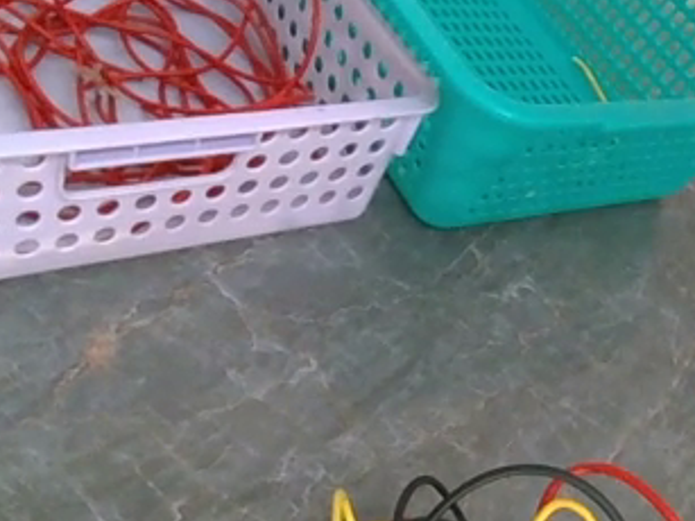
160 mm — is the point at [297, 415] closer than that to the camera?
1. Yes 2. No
2
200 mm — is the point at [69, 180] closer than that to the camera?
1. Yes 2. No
2
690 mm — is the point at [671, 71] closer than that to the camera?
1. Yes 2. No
1
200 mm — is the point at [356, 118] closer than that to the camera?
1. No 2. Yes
1
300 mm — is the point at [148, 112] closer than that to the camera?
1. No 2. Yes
1
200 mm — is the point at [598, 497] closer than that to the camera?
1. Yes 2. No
2
